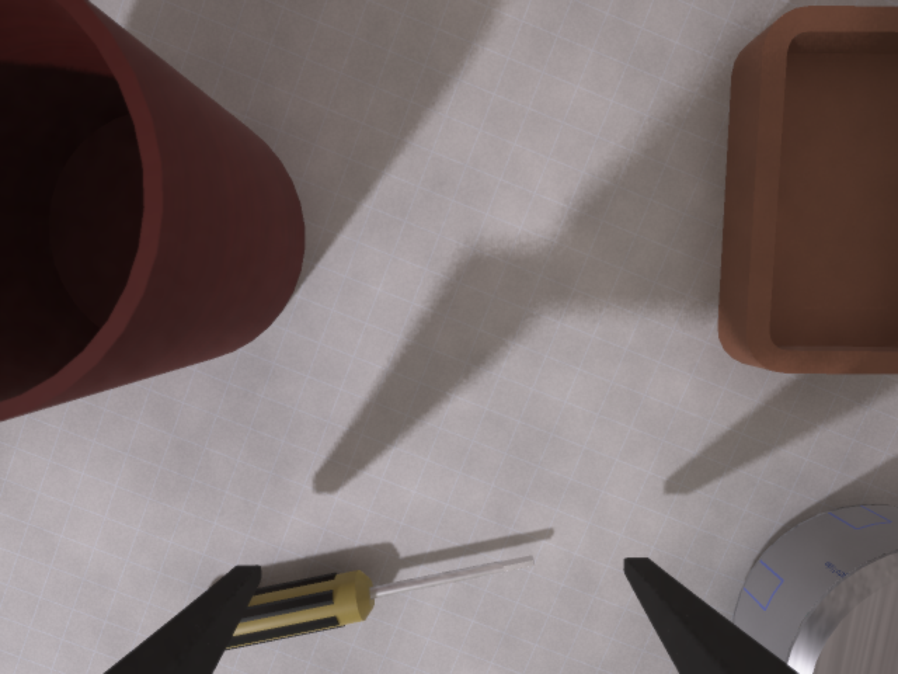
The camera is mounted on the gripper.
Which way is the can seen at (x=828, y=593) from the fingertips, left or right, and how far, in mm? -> Looks like 105 millimeters to the right.
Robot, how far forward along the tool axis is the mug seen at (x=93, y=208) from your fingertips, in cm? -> 2.0 centimeters.
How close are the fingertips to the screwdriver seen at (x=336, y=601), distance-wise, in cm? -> Distance is 3.7 centimeters.
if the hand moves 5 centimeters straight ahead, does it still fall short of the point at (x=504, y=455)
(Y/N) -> N
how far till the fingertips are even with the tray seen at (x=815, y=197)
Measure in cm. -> 1.7 centimeters from the fingertips.
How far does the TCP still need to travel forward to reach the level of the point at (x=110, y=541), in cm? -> That'd be 2.5 centimeters.
